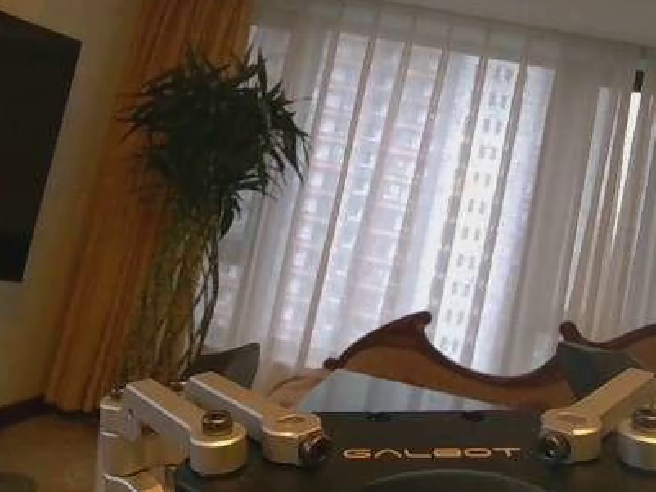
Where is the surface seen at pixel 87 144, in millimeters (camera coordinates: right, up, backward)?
(-1114, 478, -3061)

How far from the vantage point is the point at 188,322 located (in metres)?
2.63

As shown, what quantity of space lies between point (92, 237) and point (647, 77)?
280.5cm

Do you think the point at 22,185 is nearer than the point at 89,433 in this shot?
Yes

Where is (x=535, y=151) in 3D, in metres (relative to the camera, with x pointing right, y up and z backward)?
(1.008, 0.462, -3.037)

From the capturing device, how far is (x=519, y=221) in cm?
303.6

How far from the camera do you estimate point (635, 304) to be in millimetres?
2957

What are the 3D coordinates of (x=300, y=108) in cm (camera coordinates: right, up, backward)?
(-13.5, 68.8, -319.4)

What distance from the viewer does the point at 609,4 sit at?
2.43 metres

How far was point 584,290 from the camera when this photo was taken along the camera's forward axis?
2.98 m

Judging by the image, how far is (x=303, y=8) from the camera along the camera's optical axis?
10.685 feet

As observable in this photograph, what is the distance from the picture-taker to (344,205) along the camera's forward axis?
3.17 meters

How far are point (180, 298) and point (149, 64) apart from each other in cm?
127.6

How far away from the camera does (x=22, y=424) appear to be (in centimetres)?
303.2

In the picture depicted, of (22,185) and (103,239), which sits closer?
(22,185)

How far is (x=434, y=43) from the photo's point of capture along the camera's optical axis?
313.6 cm

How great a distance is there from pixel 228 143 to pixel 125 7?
1140 mm

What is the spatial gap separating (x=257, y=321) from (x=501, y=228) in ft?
4.17

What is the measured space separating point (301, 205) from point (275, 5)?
1.05m

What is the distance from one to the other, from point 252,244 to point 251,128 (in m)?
0.99

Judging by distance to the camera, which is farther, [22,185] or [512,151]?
[512,151]
